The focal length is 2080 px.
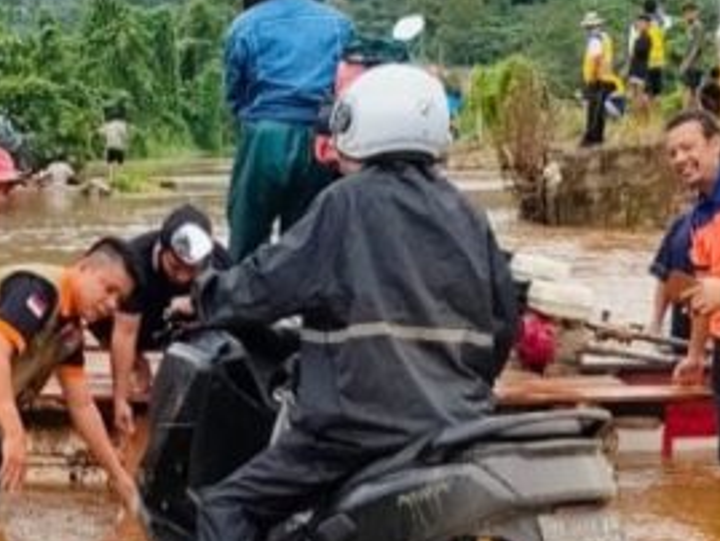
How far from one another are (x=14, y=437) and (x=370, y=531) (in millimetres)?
1725

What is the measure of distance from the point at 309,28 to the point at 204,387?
189 cm

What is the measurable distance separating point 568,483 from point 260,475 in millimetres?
870

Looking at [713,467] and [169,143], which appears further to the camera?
[169,143]

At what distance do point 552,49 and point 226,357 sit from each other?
47.3 m

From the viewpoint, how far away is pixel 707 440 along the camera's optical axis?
915 cm

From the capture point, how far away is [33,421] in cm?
812

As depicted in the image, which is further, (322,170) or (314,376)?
(322,170)

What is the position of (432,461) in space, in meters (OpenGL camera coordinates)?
(0.17, -0.46, -5.03)

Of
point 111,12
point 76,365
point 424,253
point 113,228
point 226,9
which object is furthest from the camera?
point 226,9

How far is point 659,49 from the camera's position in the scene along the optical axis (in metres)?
27.1

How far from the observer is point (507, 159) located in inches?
1028

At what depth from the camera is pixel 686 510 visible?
828 centimetres

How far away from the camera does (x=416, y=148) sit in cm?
530

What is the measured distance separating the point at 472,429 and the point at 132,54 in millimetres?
43674

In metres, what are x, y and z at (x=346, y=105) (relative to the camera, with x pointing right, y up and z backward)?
(-0.04, 0.42, -5.36)

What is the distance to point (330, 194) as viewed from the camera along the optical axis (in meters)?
5.23

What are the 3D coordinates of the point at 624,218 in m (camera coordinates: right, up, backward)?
(3.05, 0.60, -24.64)

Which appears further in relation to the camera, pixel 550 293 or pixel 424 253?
pixel 550 293

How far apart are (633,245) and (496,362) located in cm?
1715

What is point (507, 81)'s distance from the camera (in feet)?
95.9

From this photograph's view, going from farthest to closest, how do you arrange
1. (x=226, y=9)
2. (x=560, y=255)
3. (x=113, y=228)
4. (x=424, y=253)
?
(x=226, y=9), (x=113, y=228), (x=560, y=255), (x=424, y=253)

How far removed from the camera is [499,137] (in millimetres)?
26786
